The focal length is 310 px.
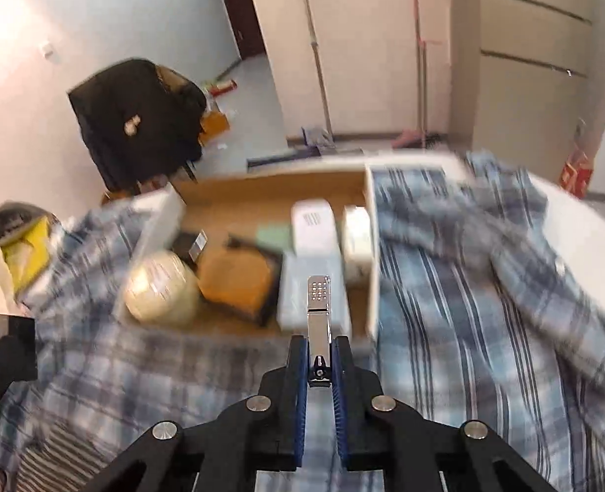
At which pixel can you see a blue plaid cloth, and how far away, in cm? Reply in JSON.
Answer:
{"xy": [489, 283], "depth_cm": 24.3}

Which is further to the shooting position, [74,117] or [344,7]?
[74,117]

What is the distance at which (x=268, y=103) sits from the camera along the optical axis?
238.0 cm

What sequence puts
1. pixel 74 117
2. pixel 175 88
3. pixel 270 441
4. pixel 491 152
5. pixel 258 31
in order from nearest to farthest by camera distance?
1. pixel 270 441
2. pixel 491 152
3. pixel 175 88
4. pixel 74 117
5. pixel 258 31

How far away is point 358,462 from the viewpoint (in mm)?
59

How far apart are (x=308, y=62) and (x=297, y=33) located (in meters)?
0.172

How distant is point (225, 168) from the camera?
5.996ft

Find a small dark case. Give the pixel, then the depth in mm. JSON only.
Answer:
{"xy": [192, 243], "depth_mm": 296}

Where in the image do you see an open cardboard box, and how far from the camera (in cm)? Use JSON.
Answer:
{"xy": [276, 189], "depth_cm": 34.2}

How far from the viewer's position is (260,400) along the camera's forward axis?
0.246 feet

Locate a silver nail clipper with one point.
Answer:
[318, 317]

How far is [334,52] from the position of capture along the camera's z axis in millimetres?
1305

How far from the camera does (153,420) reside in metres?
0.218

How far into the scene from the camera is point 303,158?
168.5 centimetres

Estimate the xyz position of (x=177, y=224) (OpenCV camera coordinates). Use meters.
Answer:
(-0.156, -0.029, 0.358)

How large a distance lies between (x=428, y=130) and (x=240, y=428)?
1780 millimetres

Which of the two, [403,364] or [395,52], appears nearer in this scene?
[403,364]

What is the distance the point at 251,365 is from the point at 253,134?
2.033m

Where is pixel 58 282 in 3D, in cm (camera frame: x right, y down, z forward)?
(-36.6, 4.6, 34.4)

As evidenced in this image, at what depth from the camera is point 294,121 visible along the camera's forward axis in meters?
1.693

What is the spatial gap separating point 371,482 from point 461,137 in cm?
144.5

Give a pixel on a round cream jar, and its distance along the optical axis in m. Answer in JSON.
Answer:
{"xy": [162, 290], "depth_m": 0.249}
